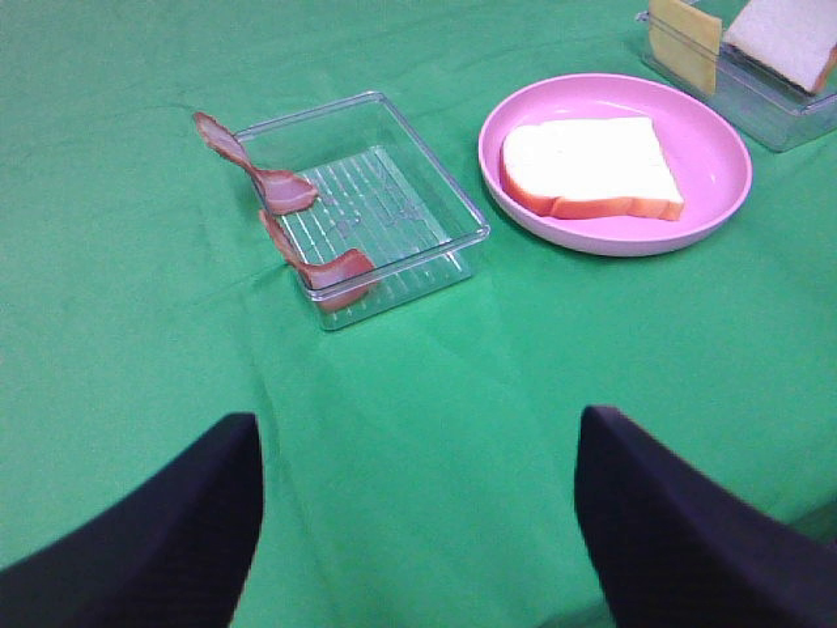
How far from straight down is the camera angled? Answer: 38 degrees
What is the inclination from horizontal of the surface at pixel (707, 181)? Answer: 20 degrees
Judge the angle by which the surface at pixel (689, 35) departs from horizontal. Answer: 79 degrees
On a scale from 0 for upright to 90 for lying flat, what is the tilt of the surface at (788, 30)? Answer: 26 degrees
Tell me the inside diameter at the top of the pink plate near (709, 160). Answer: 19.9 cm
